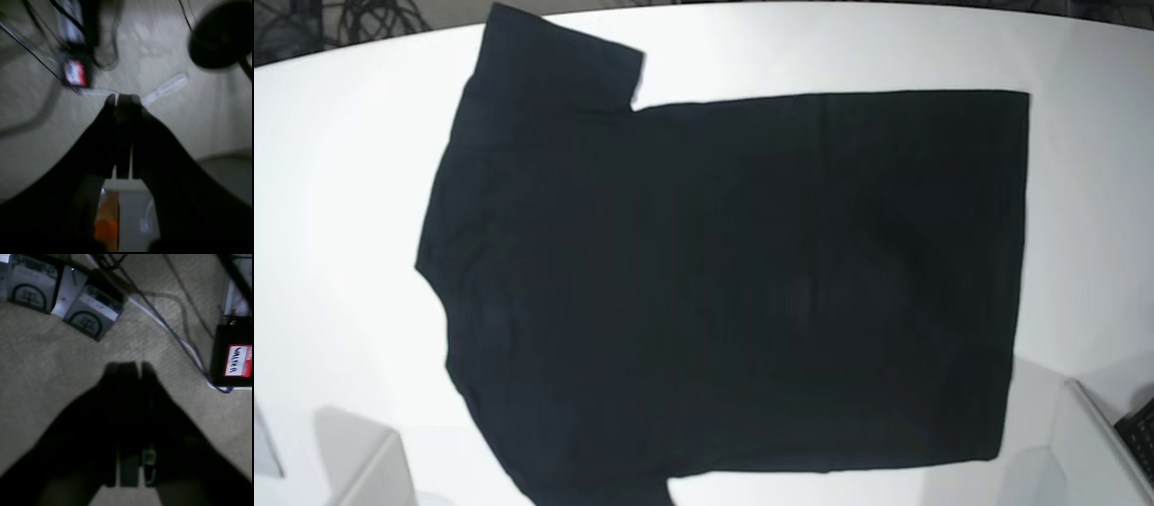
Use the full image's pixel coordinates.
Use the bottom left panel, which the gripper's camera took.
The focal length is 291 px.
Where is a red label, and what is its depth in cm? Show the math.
Position in the image: (238, 357)
Edges: (237, 376), (243, 344)
Span in pixels = √((243 − 237)² + (376 − 344)²) = 33 px
Actual span ≈ 6.8 cm
Distance from the camera = focal length × actual span ÷ span in pixels = 291 × 6.8 ÷ 33 = 60.0 cm
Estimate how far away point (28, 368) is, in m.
0.71
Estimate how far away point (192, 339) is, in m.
0.65
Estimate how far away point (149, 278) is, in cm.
57.8
